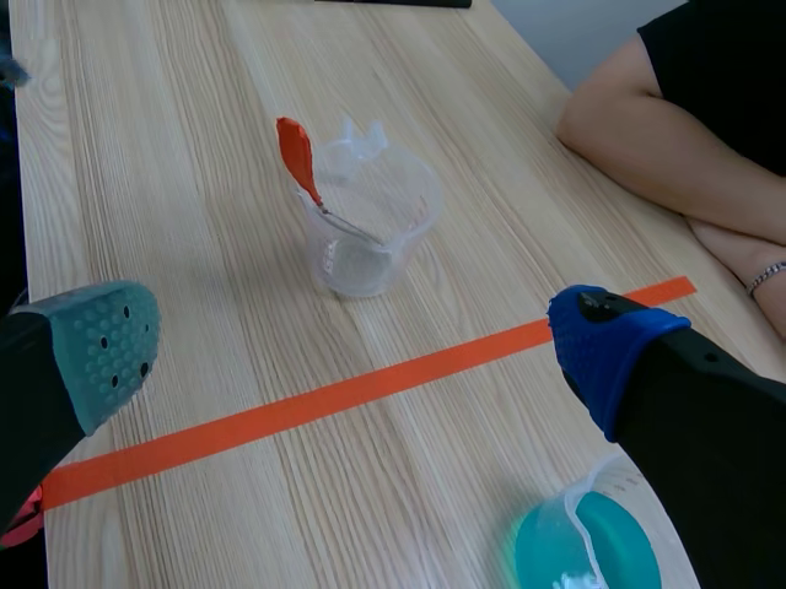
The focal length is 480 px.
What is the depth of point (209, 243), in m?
0.368
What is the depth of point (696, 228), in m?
0.506
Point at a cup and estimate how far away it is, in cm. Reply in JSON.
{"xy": [375, 184], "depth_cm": 44.6}
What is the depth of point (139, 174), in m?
0.389
